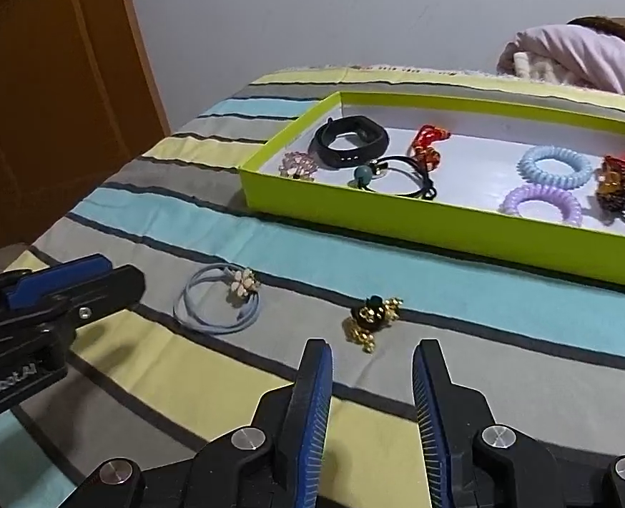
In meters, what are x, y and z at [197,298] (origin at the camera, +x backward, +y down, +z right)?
(-0.256, 0.026, -0.069)

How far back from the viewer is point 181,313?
248 mm

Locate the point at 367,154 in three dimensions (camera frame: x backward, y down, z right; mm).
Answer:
(-327, -75, 41)

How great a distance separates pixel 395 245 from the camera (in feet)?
0.843

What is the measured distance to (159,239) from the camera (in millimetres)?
311

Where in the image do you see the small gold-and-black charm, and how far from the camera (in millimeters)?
(370, 323), 210 millimeters

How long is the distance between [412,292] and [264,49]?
1.245 metres

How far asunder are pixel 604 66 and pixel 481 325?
21.17 inches

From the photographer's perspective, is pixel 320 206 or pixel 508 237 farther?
pixel 320 206

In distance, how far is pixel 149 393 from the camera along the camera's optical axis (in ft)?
0.681

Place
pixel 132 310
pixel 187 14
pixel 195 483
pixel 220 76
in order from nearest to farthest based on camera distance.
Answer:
pixel 195 483 → pixel 132 310 → pixel 187 14 → pixel 220 76

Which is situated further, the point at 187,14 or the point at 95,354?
the point at 187,14

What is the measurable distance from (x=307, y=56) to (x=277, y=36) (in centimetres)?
11.9

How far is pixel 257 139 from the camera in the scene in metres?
0.413

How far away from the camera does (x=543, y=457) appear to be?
0.213 feet

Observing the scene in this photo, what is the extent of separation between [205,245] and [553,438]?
0.237 metres

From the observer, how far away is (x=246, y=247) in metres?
0.282

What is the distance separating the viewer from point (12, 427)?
0.198m
